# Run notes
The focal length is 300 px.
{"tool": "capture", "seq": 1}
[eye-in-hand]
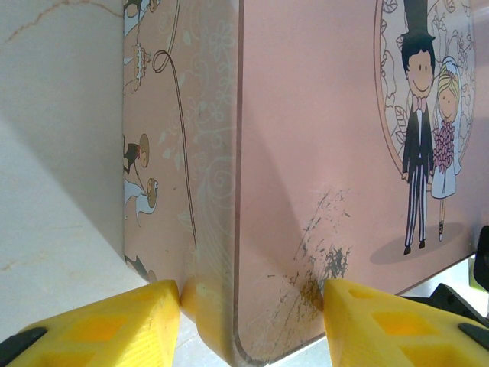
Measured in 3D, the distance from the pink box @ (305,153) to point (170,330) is 6.3 centimetres.
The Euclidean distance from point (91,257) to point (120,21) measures 10.1 centimetres.
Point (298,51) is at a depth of 8.1 centimetres.
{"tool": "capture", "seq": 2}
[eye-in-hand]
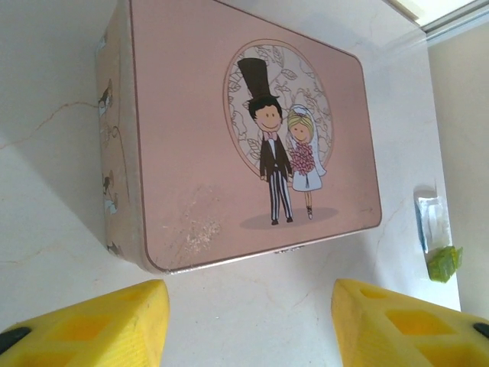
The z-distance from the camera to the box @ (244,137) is 20.5 centimetres.
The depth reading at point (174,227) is 16.8 centimetres.
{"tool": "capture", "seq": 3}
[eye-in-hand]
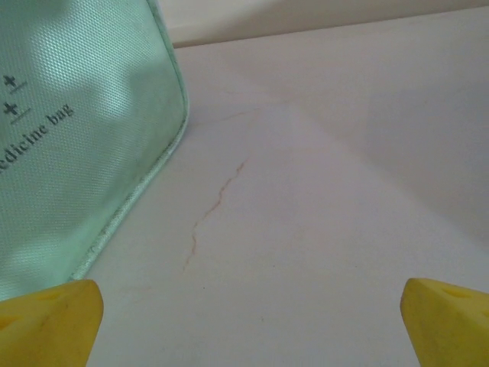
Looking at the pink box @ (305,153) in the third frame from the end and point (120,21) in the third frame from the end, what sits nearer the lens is the pink box @ (305,153) in the third frame from the end.
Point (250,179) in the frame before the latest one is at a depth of 20.4 centimetres.
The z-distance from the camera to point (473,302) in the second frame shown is 63.8 centimetres.
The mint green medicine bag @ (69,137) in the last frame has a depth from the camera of 17.4 centimetres.
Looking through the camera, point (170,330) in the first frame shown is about 8.5 centimetres away.
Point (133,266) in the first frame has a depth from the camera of 12.4 centimetres.
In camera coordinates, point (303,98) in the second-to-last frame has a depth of 24.8 centimetres.
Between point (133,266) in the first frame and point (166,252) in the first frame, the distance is 3.2 centimetres.
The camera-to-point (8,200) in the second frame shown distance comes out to 18.9 centimetres.
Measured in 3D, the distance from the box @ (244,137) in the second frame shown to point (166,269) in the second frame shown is 9.8 centimetres.
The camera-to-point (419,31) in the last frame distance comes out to 32.1 centimetres.
